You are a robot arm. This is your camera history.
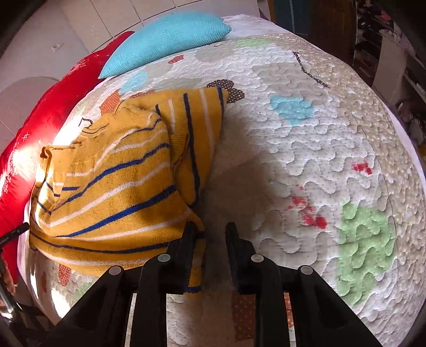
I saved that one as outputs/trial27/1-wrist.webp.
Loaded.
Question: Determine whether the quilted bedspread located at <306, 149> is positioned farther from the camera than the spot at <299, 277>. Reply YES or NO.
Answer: YES

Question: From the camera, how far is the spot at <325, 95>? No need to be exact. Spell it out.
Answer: sixteen centimetres

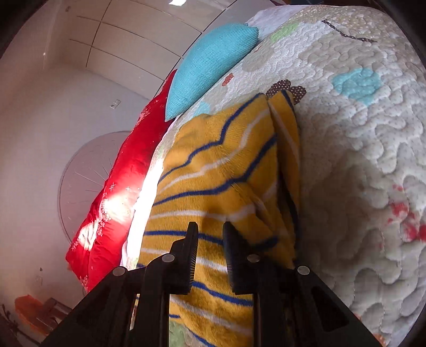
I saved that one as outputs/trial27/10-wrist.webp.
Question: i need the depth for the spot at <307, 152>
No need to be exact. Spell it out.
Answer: twelve centimetres

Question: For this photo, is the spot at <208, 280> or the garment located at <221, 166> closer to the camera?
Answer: the spot at <208, 280>

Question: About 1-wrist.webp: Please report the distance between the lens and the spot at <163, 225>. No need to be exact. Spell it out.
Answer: eleven centimetres

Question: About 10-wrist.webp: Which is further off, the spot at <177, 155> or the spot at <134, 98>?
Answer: the spot at <134, 98>

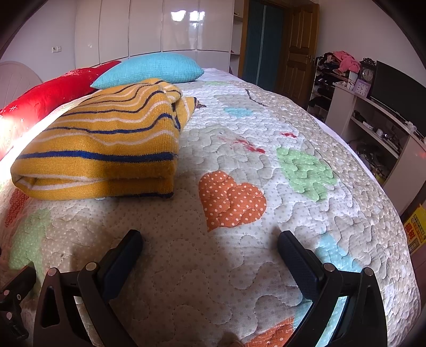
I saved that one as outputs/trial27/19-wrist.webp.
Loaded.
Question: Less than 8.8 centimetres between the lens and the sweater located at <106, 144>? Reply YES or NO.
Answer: NO

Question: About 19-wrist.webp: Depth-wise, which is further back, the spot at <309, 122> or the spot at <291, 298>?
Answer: the spot at <309, 122>

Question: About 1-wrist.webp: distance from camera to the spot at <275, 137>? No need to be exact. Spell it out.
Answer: fifteen centimetres

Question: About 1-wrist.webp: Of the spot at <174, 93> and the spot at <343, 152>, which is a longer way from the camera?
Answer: the spot at <174, 93>

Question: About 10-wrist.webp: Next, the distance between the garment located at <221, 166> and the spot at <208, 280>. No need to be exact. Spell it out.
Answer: nine centimetres

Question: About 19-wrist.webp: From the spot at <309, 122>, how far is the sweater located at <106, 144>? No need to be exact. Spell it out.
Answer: thirty-five centimetres

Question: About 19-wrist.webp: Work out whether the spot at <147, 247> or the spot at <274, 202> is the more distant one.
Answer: the spot at <274, 202>

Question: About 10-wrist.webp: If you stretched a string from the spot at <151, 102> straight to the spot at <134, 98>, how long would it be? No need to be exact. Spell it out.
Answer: one hundred fifty centimetres

